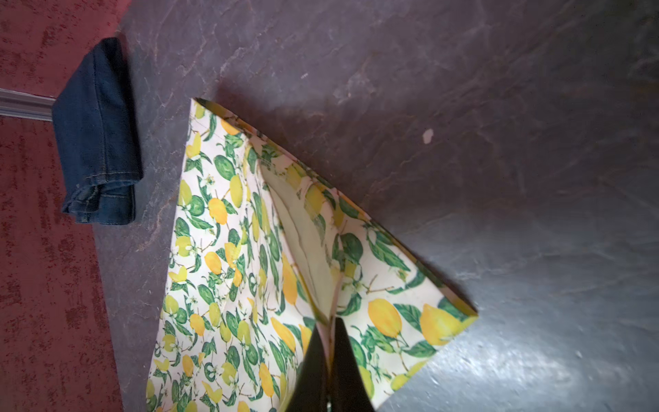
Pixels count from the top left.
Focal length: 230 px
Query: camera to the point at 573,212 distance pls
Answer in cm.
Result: 10.2 centimetres
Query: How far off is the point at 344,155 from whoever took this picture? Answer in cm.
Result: 15.9 centimetres
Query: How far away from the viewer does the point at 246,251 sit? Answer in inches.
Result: 7.5 inches
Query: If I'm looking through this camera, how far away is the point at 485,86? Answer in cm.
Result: 11.5 centimetres
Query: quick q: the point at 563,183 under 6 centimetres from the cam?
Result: No
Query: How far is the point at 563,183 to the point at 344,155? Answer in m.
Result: 0.111 metres
